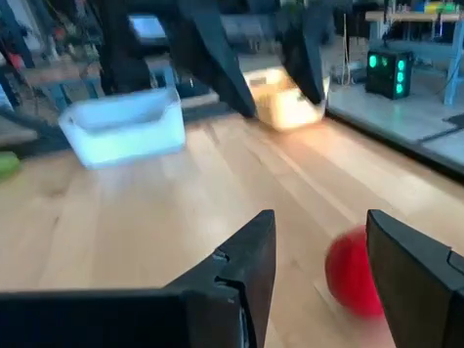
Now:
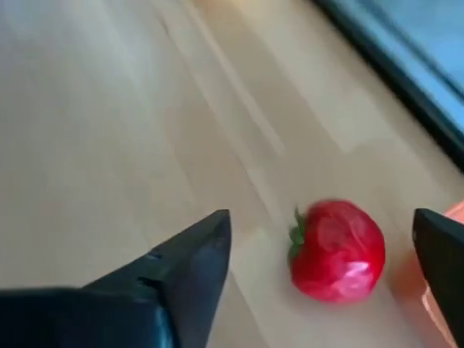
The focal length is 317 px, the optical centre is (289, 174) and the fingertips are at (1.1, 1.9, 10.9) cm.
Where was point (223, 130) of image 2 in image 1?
[303, 208]
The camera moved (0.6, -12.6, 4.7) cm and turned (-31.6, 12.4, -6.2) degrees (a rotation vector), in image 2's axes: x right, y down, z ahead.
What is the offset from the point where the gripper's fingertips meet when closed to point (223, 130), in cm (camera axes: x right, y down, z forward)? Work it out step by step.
Match in image 1: (303, 208)
Lens distortion: small
Corrected for the turn = (303, 208) rotated by (31.6, -12.4, 6.2) degrees = (236, 19)
Parallax in y = 19 - 130 = -111 px
Pixels from centre = 19 - 174 = -155 px
Depth = (focal length · move down - pixels from centre · move ahead) / parallax = (317 · (-12.6) - (-155) · 4.7) / (-111) = (-3994.2 - (-728.5)) / (-111) = -3265.7 / (-111) = 29.4 cm
Right of the camera = (x - centre x) · depth / focal length = (223 - 289) · 29.4 / 317 = -6.1 cm
Down from the camera = (y - centre y) · depth / focal length = (130 - 174) · 29.4 / 317 = -4.1 cm
Offset = (right, down, depth) - fingertips = (-6.1, -4.1, 29.4) - (1.1, 1.9, 10.9) = (-7.2, -6.0, 18.5) cm
Between the fingers? no
